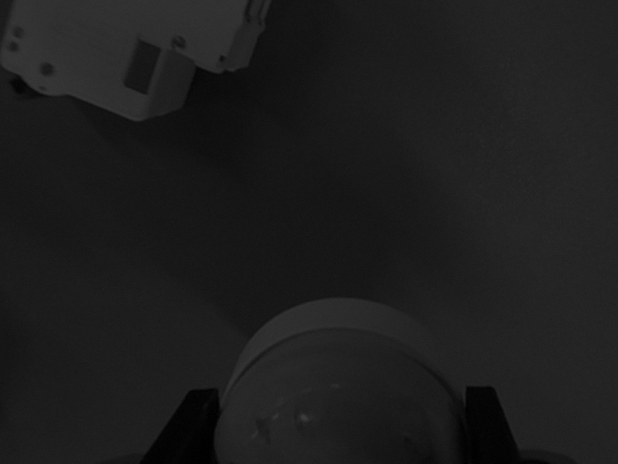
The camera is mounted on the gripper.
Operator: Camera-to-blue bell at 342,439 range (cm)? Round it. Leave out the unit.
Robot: 12
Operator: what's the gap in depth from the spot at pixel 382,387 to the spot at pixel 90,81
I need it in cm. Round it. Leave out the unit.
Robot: 5
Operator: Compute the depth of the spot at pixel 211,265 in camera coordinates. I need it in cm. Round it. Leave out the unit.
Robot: 23
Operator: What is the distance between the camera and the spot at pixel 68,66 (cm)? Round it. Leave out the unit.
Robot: 18
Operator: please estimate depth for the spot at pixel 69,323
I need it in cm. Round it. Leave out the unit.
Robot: 24
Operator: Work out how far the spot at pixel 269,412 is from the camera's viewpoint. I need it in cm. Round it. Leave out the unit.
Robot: 13
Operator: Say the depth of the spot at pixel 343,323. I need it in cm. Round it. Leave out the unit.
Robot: 14
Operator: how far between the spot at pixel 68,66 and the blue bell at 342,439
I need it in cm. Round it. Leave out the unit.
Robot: 13
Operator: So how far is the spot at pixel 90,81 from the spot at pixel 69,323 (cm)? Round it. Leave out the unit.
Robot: 10
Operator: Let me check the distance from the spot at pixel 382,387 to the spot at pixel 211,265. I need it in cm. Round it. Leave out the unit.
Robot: 12
